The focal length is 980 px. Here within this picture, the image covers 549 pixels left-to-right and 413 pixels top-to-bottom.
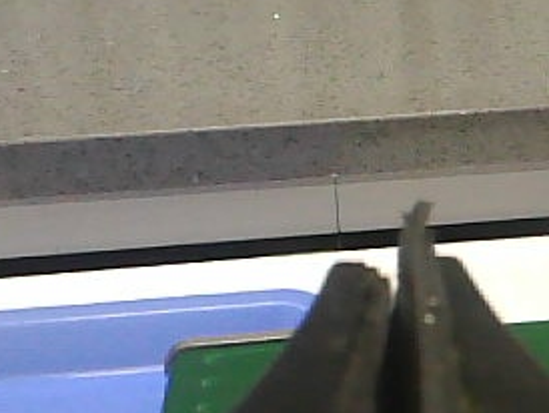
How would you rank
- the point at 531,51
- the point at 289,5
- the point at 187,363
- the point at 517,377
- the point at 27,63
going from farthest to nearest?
the point at 289,5
the point at 27,63
the point at 531,51
the point at 187,363
the point at 517,377

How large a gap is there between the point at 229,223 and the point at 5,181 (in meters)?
0.14

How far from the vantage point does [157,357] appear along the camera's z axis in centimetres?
56.0

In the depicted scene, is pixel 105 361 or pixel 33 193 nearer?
pixel 105 361

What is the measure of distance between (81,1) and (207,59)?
0.19m

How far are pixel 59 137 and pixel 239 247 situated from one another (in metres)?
0.13

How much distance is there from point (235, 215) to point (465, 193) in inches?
5.86

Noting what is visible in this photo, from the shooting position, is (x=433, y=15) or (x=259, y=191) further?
(x=433, y=15)

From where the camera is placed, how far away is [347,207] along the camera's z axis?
0.64 meters

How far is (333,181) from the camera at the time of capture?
0.62 metres

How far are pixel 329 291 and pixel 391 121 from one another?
19.51 inches

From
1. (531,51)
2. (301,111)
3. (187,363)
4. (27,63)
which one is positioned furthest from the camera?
(27,63)

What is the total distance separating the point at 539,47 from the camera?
67.9 cm

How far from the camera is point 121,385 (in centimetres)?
55.4

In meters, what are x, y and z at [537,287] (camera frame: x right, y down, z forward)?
(0.161, 0.050, 0.596)

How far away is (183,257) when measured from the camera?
0.66 m

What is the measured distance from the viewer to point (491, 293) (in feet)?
1.95

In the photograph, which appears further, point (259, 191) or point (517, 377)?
point (259, 191)

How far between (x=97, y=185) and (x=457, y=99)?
0.23 m

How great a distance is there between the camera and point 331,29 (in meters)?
0.73

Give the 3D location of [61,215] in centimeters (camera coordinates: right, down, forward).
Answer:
(-13.2, 0.4, 64.2)

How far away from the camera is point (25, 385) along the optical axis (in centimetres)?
56.2

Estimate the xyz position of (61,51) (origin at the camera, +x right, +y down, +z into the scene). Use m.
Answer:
(-0.154, -0.114, 0.732)
